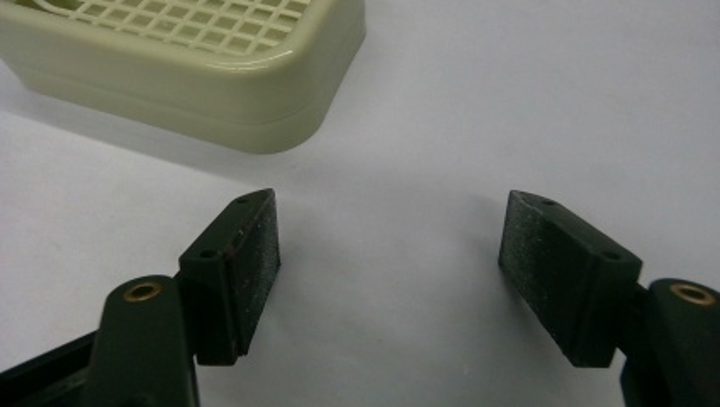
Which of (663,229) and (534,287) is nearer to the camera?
(534,287)

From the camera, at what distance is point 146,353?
0.049 m

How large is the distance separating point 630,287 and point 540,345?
4.0 centimetres

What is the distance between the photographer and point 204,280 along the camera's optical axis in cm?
6.3

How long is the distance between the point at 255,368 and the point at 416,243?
55mm

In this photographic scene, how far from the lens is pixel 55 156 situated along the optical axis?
122mm

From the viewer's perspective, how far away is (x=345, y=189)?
0.117 m

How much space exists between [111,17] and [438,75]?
5.03 inches

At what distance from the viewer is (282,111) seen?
0.110 meters

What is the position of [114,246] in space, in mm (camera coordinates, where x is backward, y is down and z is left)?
(-107, 12, 71)

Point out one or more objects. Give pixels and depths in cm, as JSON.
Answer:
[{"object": "soap dish", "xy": [185, 77], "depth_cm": 10.3}]

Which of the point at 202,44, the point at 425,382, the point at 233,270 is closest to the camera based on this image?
the point at 233,270

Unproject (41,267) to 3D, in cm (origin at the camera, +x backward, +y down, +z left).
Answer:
(-10.4, 1.8, 9.0)

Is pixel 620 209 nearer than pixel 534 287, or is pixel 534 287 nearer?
pixel 534 287

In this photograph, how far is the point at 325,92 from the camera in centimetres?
12.5

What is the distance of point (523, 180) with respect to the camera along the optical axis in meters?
0.121

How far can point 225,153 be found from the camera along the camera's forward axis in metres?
0.123

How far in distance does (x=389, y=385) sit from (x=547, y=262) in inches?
1.88
